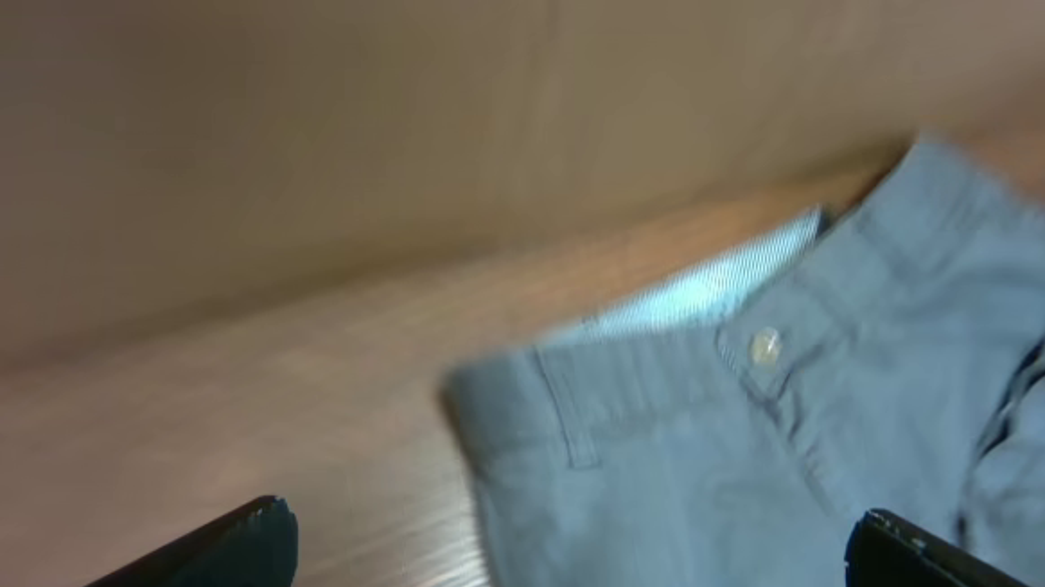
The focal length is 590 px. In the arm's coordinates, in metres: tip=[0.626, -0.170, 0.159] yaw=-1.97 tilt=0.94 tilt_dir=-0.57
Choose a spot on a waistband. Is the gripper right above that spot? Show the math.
Waistband: at (541, 395)
Going straight down, the gripper lands at: (484, 583)
Error right in the picture ≈ 0.017 m
Error up in the picture ≈ 0.075 m
Picture right, in the arm's axes = (cos(yaw), sin(yaw)) = (cos(-1.97), sin(-1.97)) = (-0.389, -0.921)
Picture up, in the arm's axes = (-sin(yaw), cos(yaw)) = (0.921, -0.389)
Move = error right × picture right + error up × picture up = 0.017 × (-0.389, -0.921) + 0.075 × (0.921, -0.389) = (0.062, -0.045) m
New position = tip + move = (0.626, -0.170) + (0.062, -0.045) = (0.688, -0.215) m
Length of the move = √(0.062² + (-0.045)²) = 0.077 m
Lined up (within 0.02 m)? 0.077 ≥ 0.02, so no
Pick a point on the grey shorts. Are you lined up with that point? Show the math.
Grey shorts: at (688, 451)
Going straight down, the gripper lands at: (484, 583)
Error right in the picture ≈ 0.086 m
Error up in the picture ≈ 0.055 m
Picture right, in the arm's axes = (cos(yaw), sin(yaw)) = (cos(-1.97), sin(-1.97)) = (-0.389, -0.921)
Picture up, in the arm's axes = (-sin(yaw), cos(yaw)) = (0.921, -0.389)
Move = error right × picture right + error up × picture up = 0.086 × (-0.389, -0.921) + 0.055 × (0.921, -0.389) = (0.017, -0.101) m
New position = tip + move = (0.626, -0.170) + (0.017, -0.101) = (0.643, -0.271) m
Length of the move = √(0.017² + (-0.101)²) = 0.102 m
Lined up (within 0.02 m)? 0.102 ≥ 0.02, so no
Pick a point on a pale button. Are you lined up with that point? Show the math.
Pale button: at (767, 340)
Going straight down, the gripper lands at: (484, 583)
Error right in the picture ≈ 0.130 m
Error up in the picture ≈ 0.112 m
Picture right, in the arm's axes = (cos(yaw), sin(yaw)) = (cos(-1.97), sin(-1.97)) = (-0.389, -0.921)
Picture up, in the arm's axes = (-sin(yaw), cos(yaw)) = (0.921, -0.389)
Move = error right × picture right + error up × picture up = 0.130 × (-0.389, -0.921) + 0.112 × (0.921, -0.389) = (0.053, -0.163) m
New position = tip + move = (0.626, -0.170) + (0.053, -0.163) = (0.679, -0.333) m
Length of the move = √(0.053² + (-0.163)²) = 0.171 m
Lined up (within 0.02 m)? 0.171 ≥ 0.02, so no
